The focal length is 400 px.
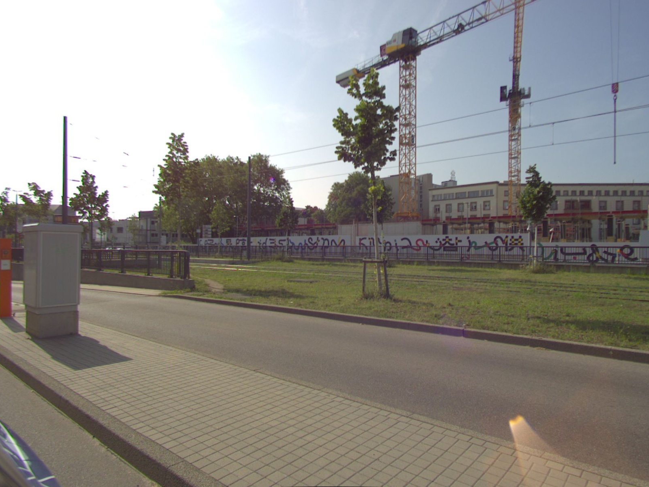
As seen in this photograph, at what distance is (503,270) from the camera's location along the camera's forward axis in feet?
73.5

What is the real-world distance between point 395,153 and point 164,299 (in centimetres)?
738

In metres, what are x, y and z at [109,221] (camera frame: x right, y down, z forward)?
(-32.56, -3.28, 62.08)

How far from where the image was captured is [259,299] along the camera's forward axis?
1030 cm

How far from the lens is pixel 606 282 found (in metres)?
16.2

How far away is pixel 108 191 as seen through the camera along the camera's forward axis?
948 inches

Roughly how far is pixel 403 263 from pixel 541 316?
70.1ft

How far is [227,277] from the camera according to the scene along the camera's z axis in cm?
1714

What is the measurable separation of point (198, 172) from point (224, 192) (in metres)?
62.9

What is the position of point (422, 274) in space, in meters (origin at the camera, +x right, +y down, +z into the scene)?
(4.91, 1.51, 20.12)

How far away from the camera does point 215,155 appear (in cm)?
7740

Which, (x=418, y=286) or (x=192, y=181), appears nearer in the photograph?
(x=418, y=286)

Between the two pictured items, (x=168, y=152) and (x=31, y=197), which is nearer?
(x=168, y=152)

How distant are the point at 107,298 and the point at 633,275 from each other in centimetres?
2272

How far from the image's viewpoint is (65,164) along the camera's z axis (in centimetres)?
2728

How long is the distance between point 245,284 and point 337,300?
205 inches

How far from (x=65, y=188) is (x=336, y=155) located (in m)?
24.1

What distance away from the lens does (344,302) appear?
9.44m

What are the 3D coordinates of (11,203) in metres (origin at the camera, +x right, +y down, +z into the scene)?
(-28.08, -3.50, 36.99)

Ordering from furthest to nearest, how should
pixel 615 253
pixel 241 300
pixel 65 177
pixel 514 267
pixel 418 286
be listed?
pixel 615 253 → pixel 65 177 → pixel 514 267 → pixel 418 286 → pixel 241 300

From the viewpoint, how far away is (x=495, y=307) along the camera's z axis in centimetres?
868

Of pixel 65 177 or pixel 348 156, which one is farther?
pixel 65 177

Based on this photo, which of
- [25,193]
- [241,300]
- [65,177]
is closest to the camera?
[241,300]
